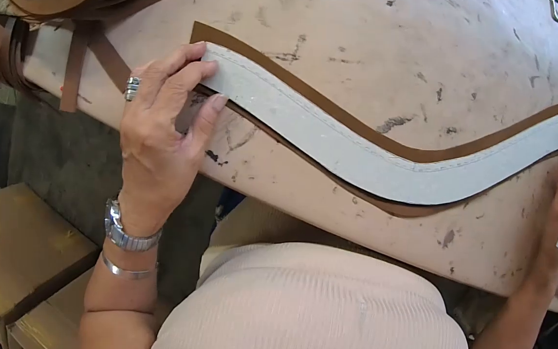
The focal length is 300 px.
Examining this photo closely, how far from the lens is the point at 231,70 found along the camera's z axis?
209 mm

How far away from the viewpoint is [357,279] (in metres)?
0.23

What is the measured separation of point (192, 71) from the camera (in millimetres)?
186

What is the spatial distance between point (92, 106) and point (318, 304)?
9.97 inches

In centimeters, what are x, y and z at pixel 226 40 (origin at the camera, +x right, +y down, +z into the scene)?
(-4.0, -10.0, 20.6)

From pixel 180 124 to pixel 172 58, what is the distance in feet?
0.17

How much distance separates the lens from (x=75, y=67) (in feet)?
0.70

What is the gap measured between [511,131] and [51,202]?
5.048ft

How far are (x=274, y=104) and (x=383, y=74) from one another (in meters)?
0.09

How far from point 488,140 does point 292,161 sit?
0.544 ft

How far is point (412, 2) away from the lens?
186 mm

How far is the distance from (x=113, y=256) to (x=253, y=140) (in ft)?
0.54

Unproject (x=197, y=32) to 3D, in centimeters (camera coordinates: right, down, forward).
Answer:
(-6.3, -10.9, 20.6)

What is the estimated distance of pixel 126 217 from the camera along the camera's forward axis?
0.677ft

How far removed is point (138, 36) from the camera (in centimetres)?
21.0

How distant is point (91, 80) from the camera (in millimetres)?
221

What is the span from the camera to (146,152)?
0.18 metres

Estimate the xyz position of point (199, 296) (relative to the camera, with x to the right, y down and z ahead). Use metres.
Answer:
(-0.066, 0.103, 0.231)
